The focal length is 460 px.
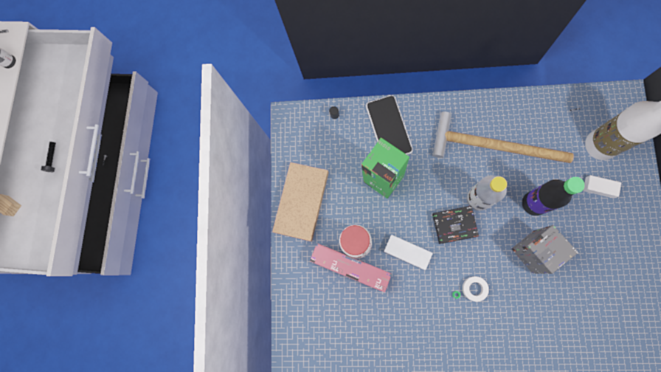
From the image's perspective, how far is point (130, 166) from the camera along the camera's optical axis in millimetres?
1776

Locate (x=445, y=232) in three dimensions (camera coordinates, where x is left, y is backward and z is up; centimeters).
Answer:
(-26.6, -107.9, -10.7)

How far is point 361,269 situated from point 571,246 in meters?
0.44

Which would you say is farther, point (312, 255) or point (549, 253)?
point (312, 255)

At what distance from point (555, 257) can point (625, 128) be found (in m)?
0.30

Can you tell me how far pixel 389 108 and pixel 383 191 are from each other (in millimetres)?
231

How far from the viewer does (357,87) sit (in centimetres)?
190.6

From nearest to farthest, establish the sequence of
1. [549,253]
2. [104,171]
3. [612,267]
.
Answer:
[549,253] → [612,267] → [104,171]

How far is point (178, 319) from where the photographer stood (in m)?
1.80

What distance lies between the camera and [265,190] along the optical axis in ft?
4.81

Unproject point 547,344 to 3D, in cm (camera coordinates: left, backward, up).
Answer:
(-48.4, -103.8, -35.4)

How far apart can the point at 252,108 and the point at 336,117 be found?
843 millimetres

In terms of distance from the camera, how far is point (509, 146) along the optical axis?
1.10 metres

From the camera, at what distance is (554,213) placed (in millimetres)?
1090

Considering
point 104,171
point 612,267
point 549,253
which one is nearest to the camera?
point 549,253

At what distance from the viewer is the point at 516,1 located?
141.9 cm

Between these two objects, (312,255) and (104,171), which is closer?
(312,255)

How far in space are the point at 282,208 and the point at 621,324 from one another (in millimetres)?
810

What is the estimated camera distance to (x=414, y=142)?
45.42 inches

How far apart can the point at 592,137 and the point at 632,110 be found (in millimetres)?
158

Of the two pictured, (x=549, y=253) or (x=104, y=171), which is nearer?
(x=549, y=253)

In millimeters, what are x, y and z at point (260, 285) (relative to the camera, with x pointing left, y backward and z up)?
(204, -1356, -290)

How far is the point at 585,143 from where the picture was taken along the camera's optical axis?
1112 mm
